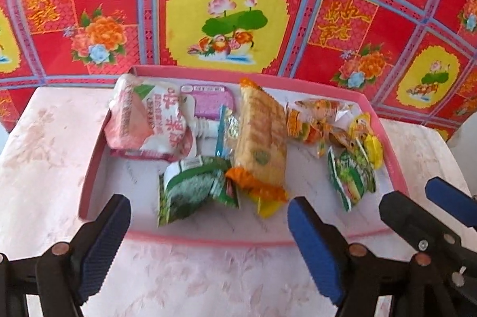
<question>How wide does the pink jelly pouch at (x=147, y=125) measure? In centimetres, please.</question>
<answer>6.6 cm.</answer>
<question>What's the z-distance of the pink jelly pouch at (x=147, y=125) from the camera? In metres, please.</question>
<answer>0.194 m.</answer>
